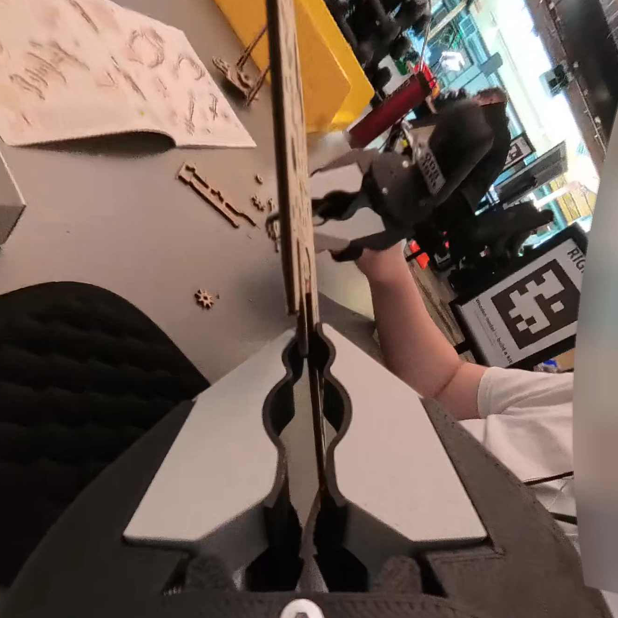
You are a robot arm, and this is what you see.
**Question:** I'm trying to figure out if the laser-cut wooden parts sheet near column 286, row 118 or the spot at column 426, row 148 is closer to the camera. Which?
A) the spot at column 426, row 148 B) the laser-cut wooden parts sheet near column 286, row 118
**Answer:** B) the laser-cut wooden parts sheet near column 286, row 118

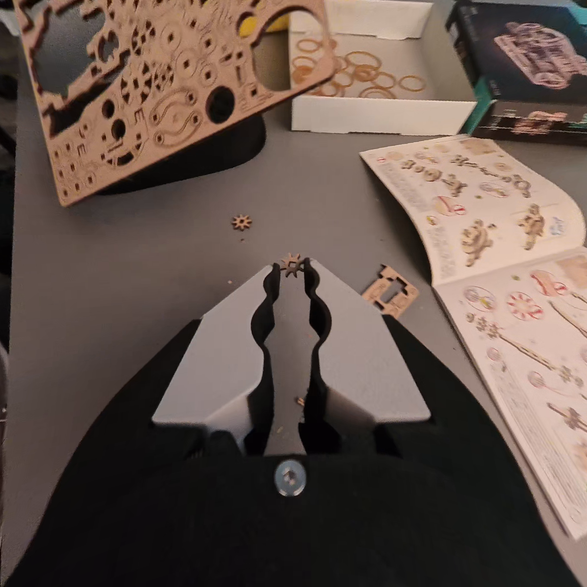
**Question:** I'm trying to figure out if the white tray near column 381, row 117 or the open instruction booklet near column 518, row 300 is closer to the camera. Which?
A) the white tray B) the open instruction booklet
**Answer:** B) the open instruction booklet

